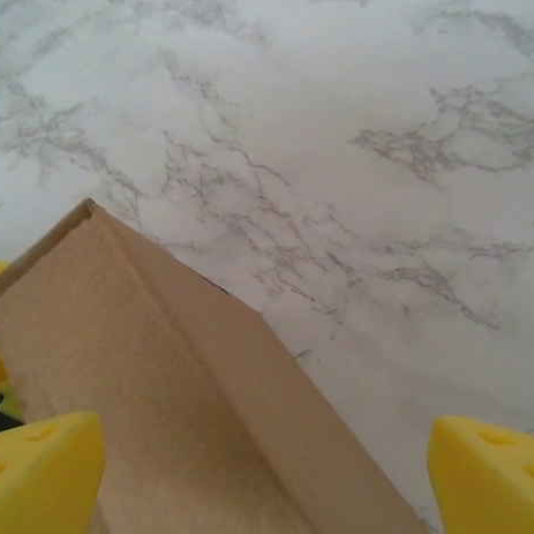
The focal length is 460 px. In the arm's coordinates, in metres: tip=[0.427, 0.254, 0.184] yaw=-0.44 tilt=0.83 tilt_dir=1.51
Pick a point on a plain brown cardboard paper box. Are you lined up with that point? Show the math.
Plain brown cardboard paper box: pixel (225, 442)
Where the gripper would land if lowered vertically: (386, 424)
Offset right in the picture ≈ -0.017 m
Offset up in the picture ≈ -0.002 m
Picture right, in the arm's axes = (cos(yaw), sin(yaw)) = (cos(-0.44), sin(-0.44)) = (0.905, -0.426)
Picture up, in the arm's axes = (-sin(yaw), cos(yaw)) = (0.426, 0.905)
Move = offset right × picture right + offset up × picture up = -0.017 × (0.905, -0.426) + (-0.002) × (0.426, 0.905) = (-0.016, 0.005) m
New position = tip + move = (0.427, 0.254) + (-0.016, 0.005) = (0.411, 0.259) m
Distance to move = √((-0.016)² + 0.005²) = 0.017 m
Lined up (within 0.02 m)? 0.017 < 0.02, so yes
